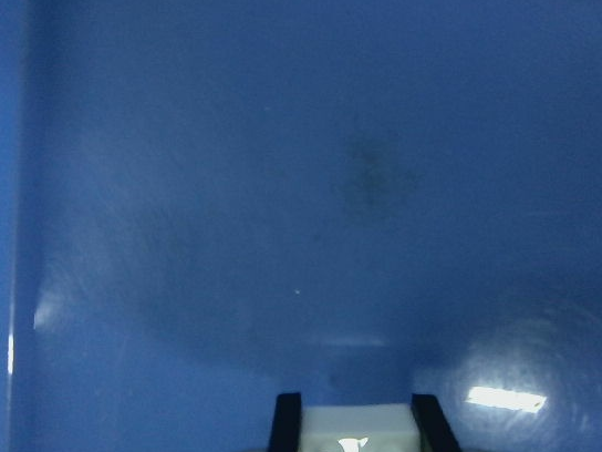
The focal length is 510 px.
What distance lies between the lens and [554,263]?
16.3cm

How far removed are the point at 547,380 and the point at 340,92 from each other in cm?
11.7

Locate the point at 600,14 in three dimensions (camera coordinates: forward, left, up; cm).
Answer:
(15.4, -9.2, 6.5)

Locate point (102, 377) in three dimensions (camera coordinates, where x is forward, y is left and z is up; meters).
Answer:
(0.182, 0.070, -0.053)

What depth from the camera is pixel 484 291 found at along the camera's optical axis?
0.166 m

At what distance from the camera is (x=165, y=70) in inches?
6.65

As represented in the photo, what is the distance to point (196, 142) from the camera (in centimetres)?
17.0

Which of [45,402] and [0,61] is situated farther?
[45,402]

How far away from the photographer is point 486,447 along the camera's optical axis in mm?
171

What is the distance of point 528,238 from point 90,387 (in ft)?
0.518

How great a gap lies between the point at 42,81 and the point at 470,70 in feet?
0.446

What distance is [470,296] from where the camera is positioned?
0.546 ft

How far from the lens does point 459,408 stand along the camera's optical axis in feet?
0.558

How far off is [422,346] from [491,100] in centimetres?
8.3

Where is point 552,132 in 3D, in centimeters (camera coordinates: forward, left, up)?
(15.9, -7.9, 2.9)

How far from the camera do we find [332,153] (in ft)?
0.546

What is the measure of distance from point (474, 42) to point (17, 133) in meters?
0.145

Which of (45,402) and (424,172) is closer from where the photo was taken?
(424,172)

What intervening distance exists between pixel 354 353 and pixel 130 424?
84 millimetres

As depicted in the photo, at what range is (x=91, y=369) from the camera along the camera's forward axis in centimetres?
18.2
